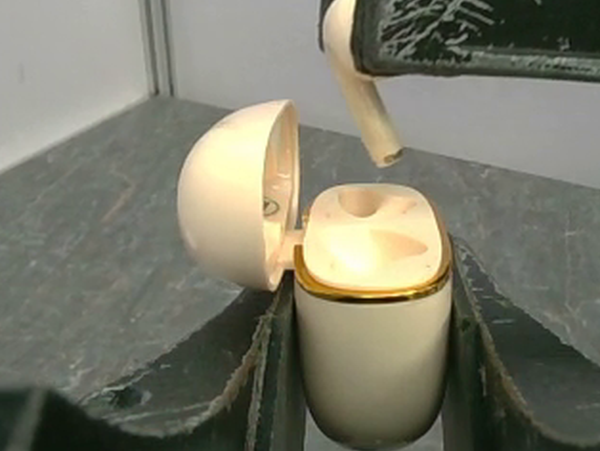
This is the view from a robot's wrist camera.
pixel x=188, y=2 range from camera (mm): 992
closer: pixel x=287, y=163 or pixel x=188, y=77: pixel x=287, y=163
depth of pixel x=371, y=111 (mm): 123
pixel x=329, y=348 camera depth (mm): 101
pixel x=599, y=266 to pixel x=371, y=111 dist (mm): 596
